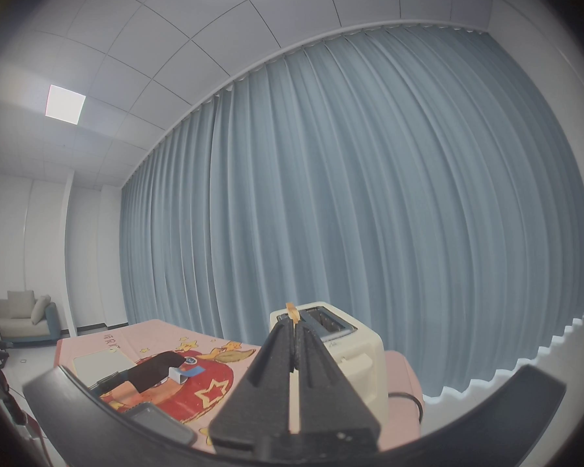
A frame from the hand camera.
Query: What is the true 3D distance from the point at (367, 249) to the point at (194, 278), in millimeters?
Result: About 1321 millimeters, straight-line.
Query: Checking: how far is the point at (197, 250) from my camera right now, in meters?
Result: Somewhere near 1.290 meters.
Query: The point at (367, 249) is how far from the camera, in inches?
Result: The camera is 31.8 inches from the point at (367, 249).
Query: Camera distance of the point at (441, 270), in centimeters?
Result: 64.0 centimeters, roughly.
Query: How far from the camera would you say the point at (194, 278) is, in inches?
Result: The depth is 50.5 inches.
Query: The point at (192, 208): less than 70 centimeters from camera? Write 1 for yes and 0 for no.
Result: 0
